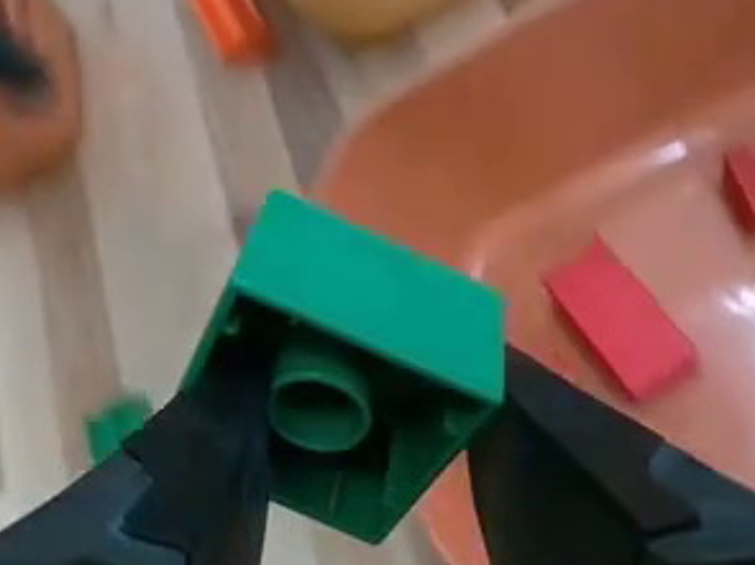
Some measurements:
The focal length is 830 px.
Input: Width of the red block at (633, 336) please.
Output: about 2.9 cm
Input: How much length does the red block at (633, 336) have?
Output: about 5.9 cm
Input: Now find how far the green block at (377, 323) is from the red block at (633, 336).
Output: about 26.4 cm
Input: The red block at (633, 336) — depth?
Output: about 31.7 cm
